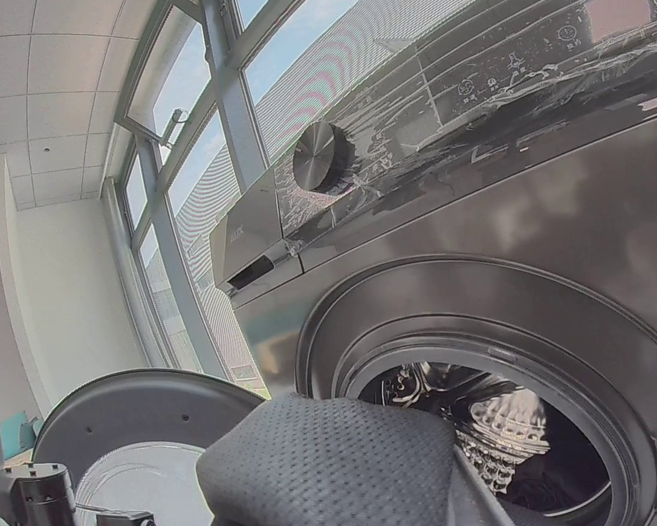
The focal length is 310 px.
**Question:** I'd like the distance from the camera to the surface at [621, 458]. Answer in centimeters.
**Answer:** 13.3

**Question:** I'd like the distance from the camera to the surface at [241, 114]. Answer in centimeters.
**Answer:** 159.8

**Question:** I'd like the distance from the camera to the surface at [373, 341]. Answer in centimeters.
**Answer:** 29.0

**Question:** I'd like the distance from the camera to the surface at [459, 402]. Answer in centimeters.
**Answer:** 56.7

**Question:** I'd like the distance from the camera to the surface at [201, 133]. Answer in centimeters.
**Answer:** 205.5

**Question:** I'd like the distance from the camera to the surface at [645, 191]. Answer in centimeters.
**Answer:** 10.7

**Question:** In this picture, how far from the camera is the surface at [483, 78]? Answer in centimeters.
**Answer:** 15.6

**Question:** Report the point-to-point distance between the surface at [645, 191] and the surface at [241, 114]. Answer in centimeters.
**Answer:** 177.7

